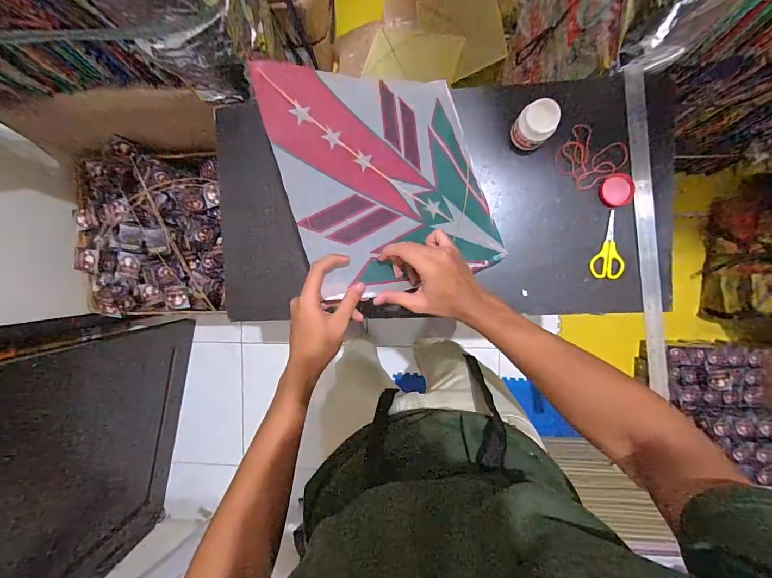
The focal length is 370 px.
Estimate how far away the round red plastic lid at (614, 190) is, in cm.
63.2
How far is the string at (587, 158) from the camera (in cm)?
63.4
